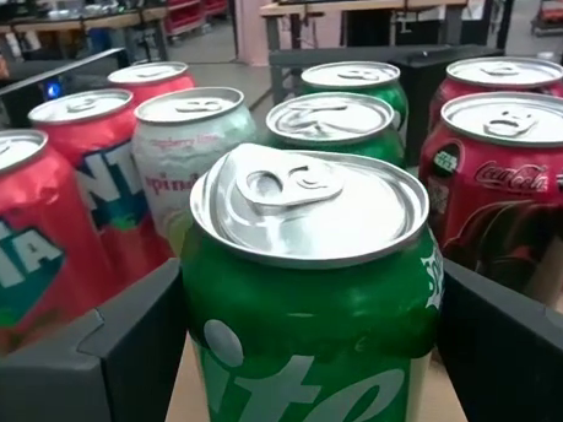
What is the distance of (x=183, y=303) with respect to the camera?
0.093 m

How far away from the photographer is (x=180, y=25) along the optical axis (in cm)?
560.7

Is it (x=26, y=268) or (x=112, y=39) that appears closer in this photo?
(x=26, y=268)

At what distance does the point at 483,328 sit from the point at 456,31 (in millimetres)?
2736

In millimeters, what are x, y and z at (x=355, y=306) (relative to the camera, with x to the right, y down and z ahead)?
(14, 18, 76)

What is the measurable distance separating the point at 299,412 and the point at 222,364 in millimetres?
19

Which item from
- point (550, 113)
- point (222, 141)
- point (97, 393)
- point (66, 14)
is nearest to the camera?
point (97, 393)

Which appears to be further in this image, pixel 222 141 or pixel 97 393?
pixel 222 141

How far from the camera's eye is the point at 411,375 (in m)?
0.086

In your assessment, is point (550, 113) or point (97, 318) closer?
point (97, 318)

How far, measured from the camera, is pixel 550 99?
0.161m

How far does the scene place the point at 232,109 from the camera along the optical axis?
0.610ft

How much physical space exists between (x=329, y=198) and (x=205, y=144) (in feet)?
0.350

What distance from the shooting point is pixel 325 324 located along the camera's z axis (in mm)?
76

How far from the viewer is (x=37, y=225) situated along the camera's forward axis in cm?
15.8

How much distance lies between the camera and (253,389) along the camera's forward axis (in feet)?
0.278

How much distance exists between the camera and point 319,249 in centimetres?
7.8

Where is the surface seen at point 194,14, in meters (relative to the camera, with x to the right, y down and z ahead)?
(-1.262, -2.846, 5.735)

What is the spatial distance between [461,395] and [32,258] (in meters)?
0.160

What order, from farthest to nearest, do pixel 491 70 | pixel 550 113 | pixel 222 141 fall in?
1. pixel 491 70
2. pixel 222 141
3. pixel 550 113

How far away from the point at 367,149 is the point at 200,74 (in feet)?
14.293

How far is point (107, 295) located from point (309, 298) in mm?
157

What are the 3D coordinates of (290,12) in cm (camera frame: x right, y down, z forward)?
(5.2, -123.0, 247.0)
